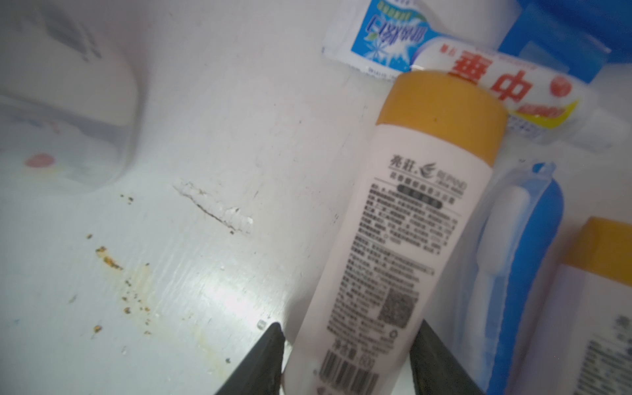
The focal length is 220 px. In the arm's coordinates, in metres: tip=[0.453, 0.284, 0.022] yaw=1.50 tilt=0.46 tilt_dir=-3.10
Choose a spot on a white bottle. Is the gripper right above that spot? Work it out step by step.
White bottle: at (442, 121)
Where the gripper would land: (335, 332)
Offset right in the image ~ 0.031 m
Offset up in the image ~ 0.074 m
Image right, in the arm's axes = (cos(yaw), sin(yaw)) = (cos(1.50), sin(1.50)) = (0.071, 0.997)
Image up, in the arm's axes = (-sin(yaw), cos(yaw)) = (-0.997, 0.071)
Move = offset right * image right + offset up * image up = 0.031 * (0.071, 0.997) + 0.074 * (-0.997, 0.071) = (-0.072, 0.036) m
New position = tip + move = (0.453, 0.284) + (-0.072, 0.036) = (0.381, 0.320) m
Length of the move = sqrt((-0.072)**2 + 0.036**2) = 0.080 m
Lined up (within 0.02 m)? 0.080 >= 0.02, so no
